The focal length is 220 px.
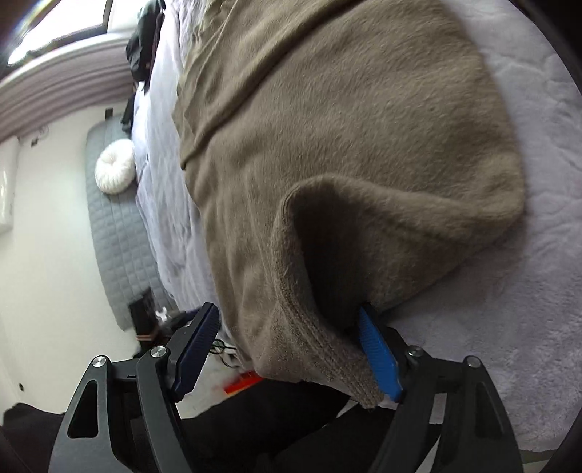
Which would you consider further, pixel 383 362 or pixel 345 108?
pixel 345 108

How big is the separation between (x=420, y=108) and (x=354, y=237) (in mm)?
71

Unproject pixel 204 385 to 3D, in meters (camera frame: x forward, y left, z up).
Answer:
(1.196, 0.533, -0.902)

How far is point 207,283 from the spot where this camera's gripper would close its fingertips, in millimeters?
328

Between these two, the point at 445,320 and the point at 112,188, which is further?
the point at 112,188

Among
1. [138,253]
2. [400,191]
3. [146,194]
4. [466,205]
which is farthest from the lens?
[138,253]

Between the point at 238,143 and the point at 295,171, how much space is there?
0.086 metres

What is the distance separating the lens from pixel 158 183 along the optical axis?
1.851 feet

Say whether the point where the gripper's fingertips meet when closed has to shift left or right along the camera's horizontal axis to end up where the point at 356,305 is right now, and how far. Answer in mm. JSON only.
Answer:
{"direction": "right", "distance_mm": 39}

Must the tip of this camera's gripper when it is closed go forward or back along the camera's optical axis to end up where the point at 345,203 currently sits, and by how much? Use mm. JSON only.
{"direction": "back", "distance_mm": 27}

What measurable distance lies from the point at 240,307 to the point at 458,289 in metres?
0.269

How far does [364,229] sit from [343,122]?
0.189ft

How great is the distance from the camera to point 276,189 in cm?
16.4

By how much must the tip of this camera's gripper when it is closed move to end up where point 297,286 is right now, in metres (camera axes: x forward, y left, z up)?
(-0.017, -0.004, 0.017)

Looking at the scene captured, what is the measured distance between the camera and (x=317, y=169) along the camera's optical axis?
5.01 inches

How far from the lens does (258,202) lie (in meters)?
0.190

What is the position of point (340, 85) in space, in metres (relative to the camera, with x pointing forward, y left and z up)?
(0.094, -0.029, 0.087)

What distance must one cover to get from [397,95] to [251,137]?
0.424 ft

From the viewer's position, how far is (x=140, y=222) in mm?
1204

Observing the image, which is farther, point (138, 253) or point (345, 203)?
point (138, 253)

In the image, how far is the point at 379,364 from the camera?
79mm

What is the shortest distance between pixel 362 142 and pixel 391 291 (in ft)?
0.252

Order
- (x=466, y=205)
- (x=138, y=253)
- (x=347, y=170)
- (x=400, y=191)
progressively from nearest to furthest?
(x=466, y=205)
(x=400, y=191)
(x=347, y=170)
(x=138, y=253)

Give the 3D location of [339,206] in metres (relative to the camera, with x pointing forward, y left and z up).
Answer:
(0.104, -0.026, 0.020)

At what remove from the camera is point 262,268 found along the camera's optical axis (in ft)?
0.715

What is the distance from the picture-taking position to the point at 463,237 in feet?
0.221

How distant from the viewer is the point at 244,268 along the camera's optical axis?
250mm
